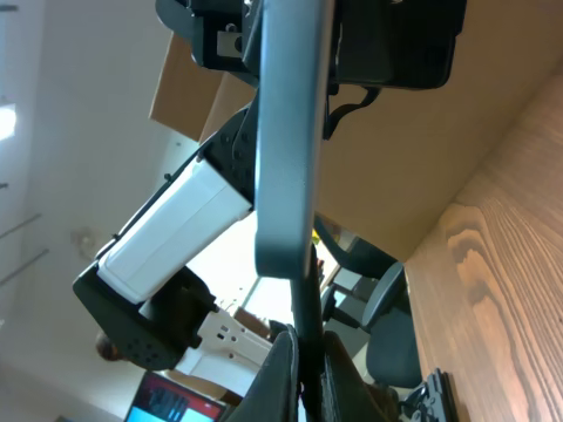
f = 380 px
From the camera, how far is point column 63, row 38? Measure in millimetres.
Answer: around 2346 millimetres
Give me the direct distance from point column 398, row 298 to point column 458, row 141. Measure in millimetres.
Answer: around 518 millimetres
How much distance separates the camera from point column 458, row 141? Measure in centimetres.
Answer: around 78.8 centimetres
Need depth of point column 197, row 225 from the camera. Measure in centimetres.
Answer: around 30.1 centimetres
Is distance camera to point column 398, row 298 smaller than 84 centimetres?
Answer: no
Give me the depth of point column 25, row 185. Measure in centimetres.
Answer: around 274.3 centimetres
